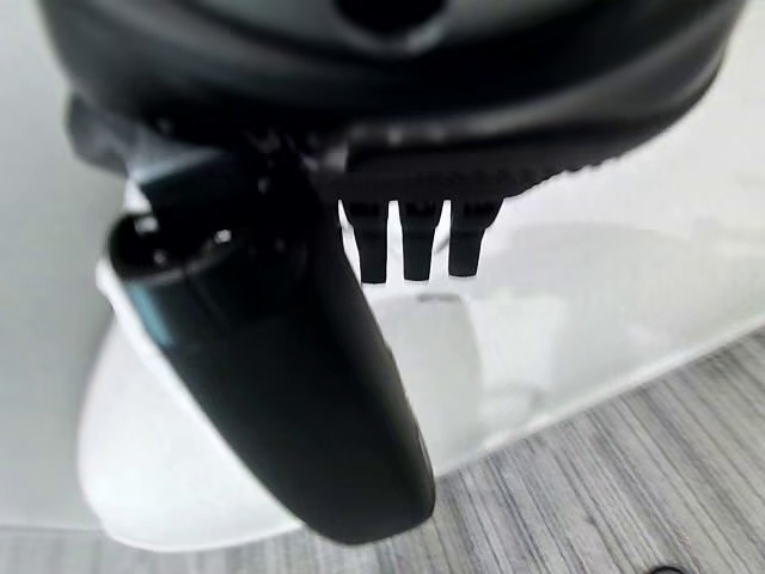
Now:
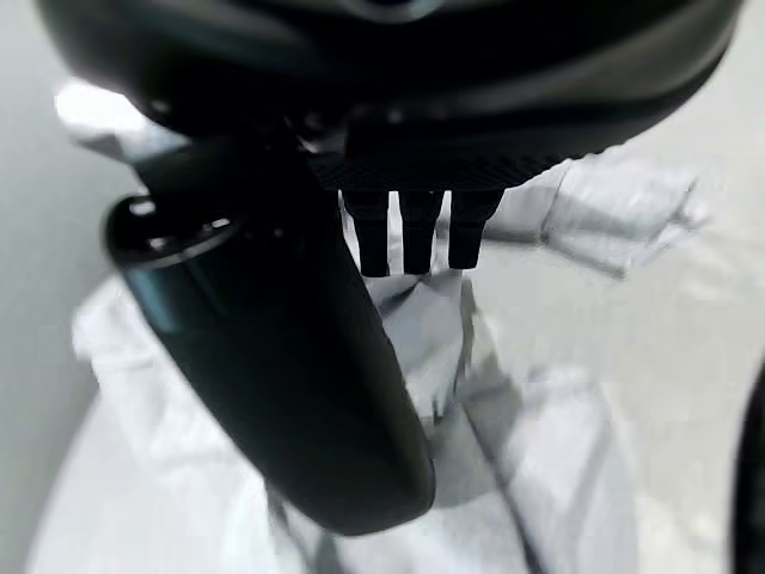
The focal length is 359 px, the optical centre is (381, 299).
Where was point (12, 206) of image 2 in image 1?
[33, 138]
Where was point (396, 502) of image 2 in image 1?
on the gripper
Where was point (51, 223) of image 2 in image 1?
[65, 150]
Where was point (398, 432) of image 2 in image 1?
on the gripper
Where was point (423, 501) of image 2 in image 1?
on the gripper
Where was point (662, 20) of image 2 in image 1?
on the gripper
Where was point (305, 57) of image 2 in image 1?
on the gripper
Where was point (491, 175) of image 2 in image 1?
on the gripper
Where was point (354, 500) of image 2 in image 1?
on the gripper
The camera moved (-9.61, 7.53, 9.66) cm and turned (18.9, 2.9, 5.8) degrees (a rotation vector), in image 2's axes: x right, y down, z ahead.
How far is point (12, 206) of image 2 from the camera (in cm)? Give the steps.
Same point in image 1: (33, 138)
Lens distortion: small
With the camera's turn undone = (33, 138) rotated by (-18.9, -2.9, -5.8) degrees = (15, 296)
Disparity in y = 296 - 206 = 90 px
Pixels from centre = 296 - 299 = -3 px
Depth = (focal length * move down - pixels from centre * move ahead) / disparity = (359 * 7.53 - (-3) * 9.66) / 90 = (2703.27 - (-28.98)) / 90 = 2732.25 / 90 = 30.4 cm
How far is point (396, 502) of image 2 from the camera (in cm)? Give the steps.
Same point in image 1: it moves with the camera, so can't triangulate
Estimated depth ≈ 7.4 cm
